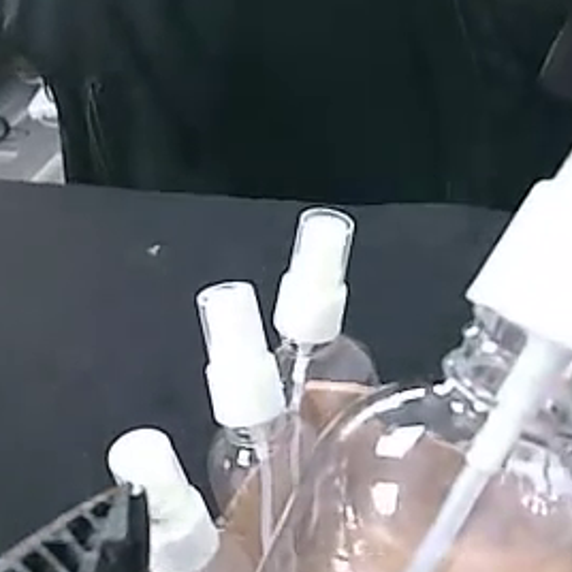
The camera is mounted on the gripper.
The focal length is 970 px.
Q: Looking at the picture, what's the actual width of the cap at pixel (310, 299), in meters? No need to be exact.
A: Roughly 0.02 m
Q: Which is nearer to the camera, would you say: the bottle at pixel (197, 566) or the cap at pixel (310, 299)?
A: The bottle
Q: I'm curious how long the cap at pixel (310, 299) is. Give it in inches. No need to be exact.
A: Roughly 2 in
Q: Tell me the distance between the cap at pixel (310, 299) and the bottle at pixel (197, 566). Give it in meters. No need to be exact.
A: Roughly 0.10 m
